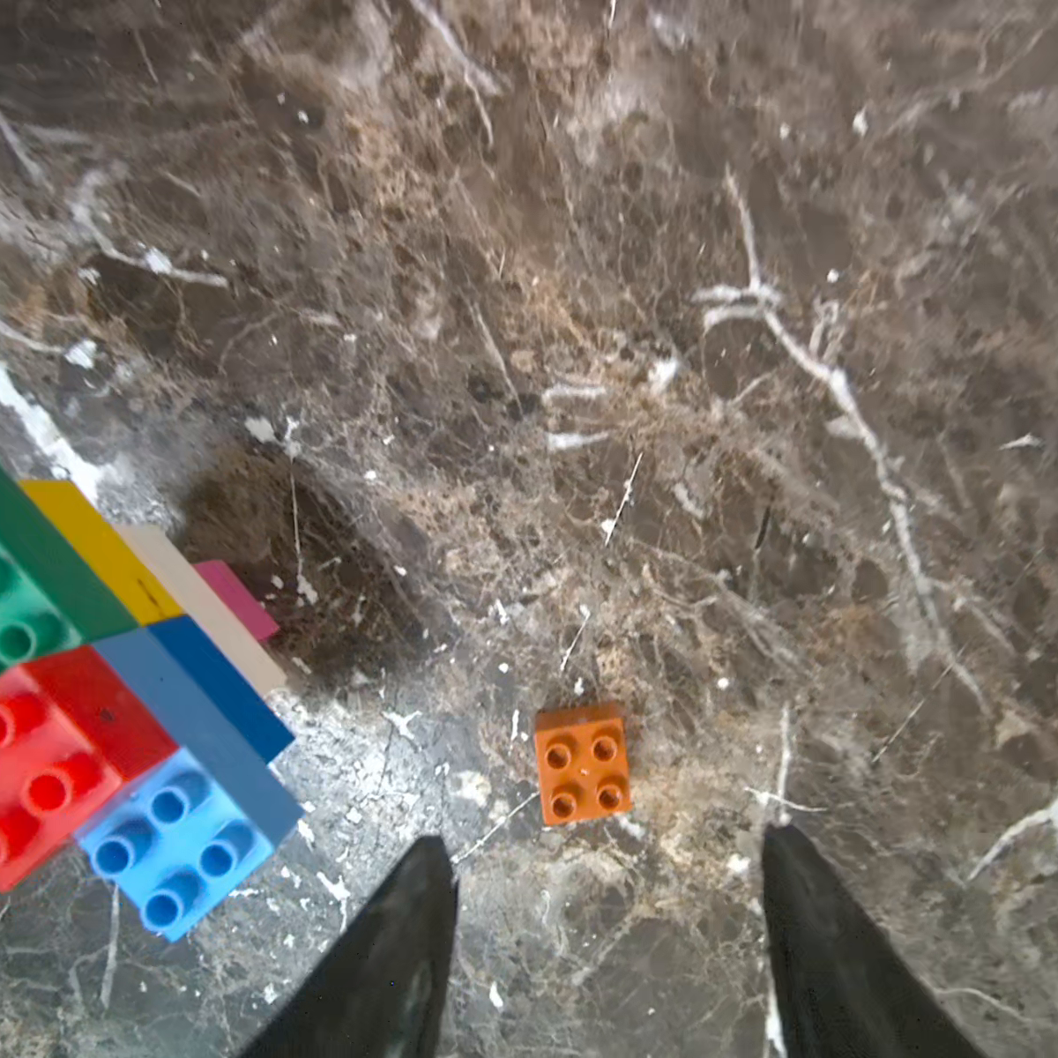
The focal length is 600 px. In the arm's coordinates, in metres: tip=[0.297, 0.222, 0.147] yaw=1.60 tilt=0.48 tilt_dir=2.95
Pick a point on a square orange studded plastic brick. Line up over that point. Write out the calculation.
Square orange studded plastic brick: at (577, 736)
Spot straight below the gripper: (569, 673)
Offset right in the image ≈ 0.003 m
Offset up in the image ≈ -0.017 m
Image right, in the arm's axes = (cos(yaw), sin(yaw)) = (cos(1.60), sin(1.60)) = (-0.029, 1.000)
Image up, in the arm's axes = (-sin(yaw), cos(yaw)) = (-1.000, -0.029)
Move = offset right * image right + offset up * image up = 0.003 * (-0.029, 1.000) + (-0.017) * (-1.000, -0.029) = (0.017, 0.003) m
New position = tip + move = (0.297, 0.222) + (0.017, 0.003) = (0.314, 0.225) m
Distance to move = sqrt(0.017^2 + 0.003^2) = 0.017 m
Lined up before the move (within 0.02 m)? 0.017 < 0.02, so yes
